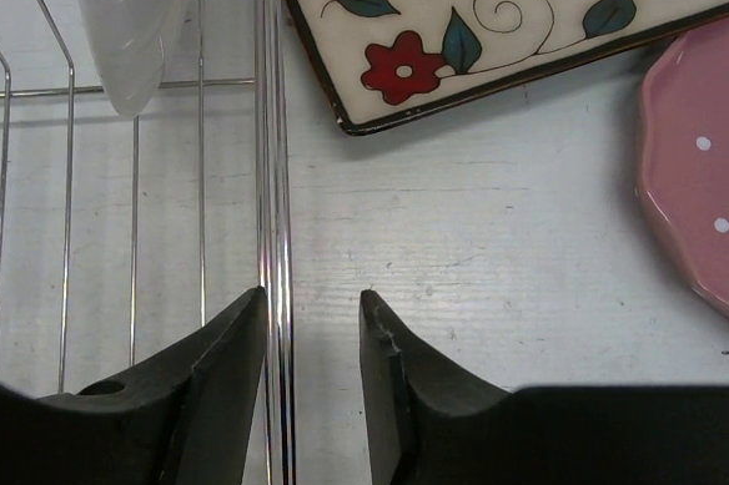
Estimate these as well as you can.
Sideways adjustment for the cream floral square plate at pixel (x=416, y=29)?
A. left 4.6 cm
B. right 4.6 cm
B.
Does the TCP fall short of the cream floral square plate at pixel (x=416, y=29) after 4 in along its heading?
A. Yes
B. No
A.
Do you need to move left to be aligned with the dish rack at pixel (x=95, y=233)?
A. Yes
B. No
A.
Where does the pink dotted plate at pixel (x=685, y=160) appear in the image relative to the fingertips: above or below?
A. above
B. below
A.
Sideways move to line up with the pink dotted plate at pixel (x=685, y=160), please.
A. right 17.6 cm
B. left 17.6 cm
A.
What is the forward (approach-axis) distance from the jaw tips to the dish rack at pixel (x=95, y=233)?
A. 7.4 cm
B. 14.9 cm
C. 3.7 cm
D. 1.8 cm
A.
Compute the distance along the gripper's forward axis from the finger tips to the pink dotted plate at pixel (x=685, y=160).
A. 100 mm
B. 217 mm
A.
